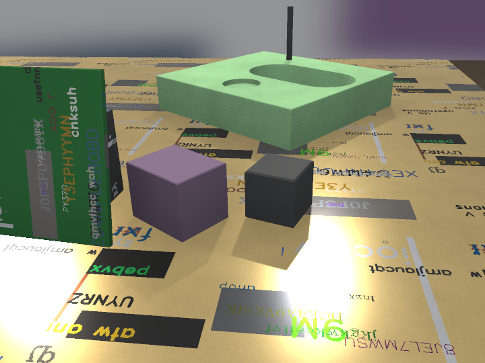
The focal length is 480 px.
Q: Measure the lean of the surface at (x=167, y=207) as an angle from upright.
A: 0°
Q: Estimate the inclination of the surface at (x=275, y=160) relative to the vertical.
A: 90°
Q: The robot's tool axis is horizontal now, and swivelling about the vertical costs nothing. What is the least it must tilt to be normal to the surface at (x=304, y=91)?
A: 90°
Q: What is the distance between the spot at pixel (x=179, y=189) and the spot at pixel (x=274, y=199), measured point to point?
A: 5.2cm
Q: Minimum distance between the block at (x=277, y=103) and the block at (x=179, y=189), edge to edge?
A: 10.1cm
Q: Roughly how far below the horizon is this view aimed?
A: 26°
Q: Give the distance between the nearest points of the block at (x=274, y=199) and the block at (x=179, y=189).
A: 1.0cm
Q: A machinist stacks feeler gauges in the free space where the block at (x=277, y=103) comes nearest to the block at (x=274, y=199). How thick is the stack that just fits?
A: 7.4cm
